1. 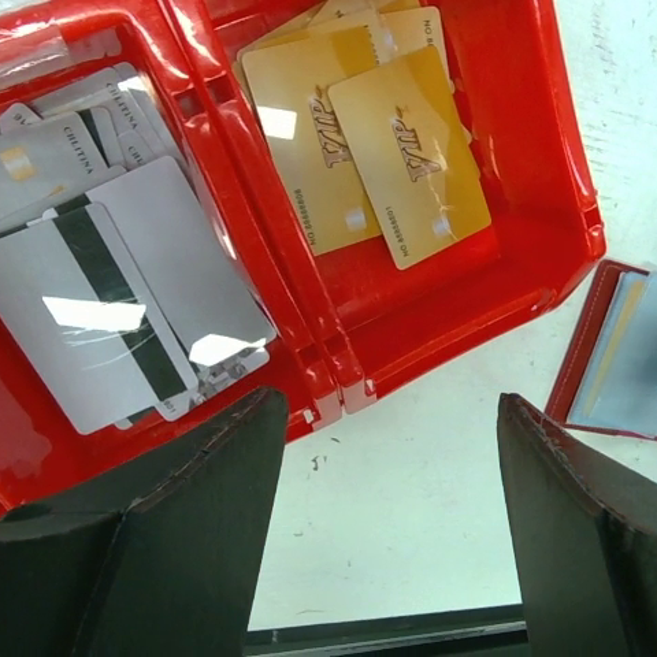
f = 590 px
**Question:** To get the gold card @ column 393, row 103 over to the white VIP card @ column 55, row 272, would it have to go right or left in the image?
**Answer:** left

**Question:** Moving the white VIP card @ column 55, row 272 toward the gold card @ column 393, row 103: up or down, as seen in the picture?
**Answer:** up

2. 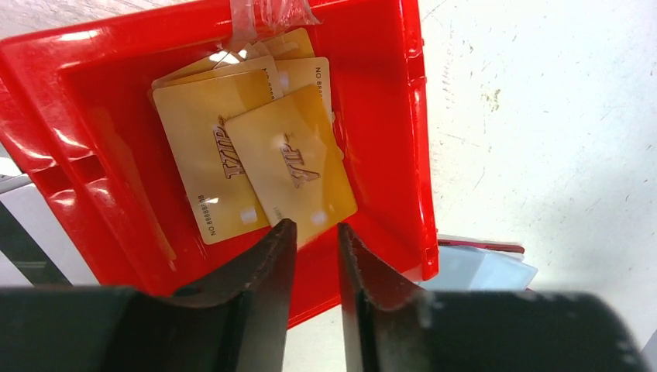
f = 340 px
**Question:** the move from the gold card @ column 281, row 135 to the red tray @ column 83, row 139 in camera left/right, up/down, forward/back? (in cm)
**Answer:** 4.3 to the left, 1.6 down, 9.0 back

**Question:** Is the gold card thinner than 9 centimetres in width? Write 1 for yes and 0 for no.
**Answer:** 1

